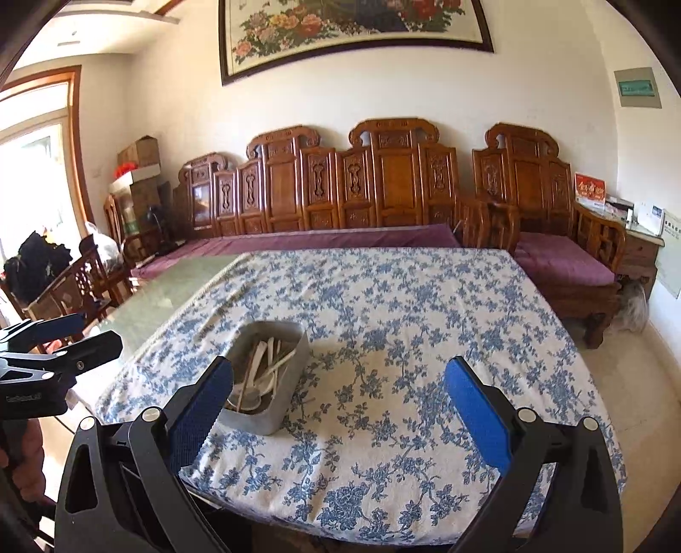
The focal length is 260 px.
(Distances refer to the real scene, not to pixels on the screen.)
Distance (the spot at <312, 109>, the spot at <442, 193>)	0.93 m
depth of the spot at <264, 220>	1.64 m
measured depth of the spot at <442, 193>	1.32 m
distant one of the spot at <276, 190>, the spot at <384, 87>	The spot at <276, 190>
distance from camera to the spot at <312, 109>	1.34 m
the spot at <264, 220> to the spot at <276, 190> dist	0.22 m
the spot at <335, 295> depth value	0.64 m
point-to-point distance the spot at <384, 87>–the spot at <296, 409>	1.61 m
